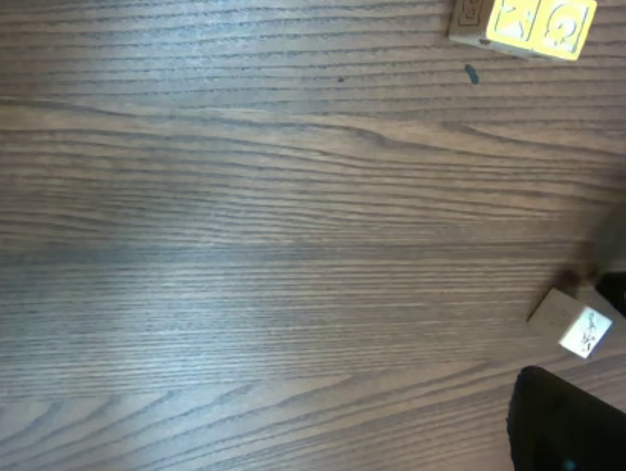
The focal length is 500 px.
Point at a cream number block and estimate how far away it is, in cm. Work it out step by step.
Pixel: (525, 19)
Edges: (457, 2), (587, 30)
Apparent size = sqrt((587 - 457)^2 + (30 - 2)^2) = 133 px
True size: about 6.6 cm
Distance from the camera = focal length * true size / apparent size = 500 * 6.6 / 133 = 24.8 cm
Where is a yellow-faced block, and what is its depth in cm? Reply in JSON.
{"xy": [567, 11], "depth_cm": 24.4}
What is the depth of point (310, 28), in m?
0.245
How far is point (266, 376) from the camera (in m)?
0.306
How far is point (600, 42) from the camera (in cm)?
29.0
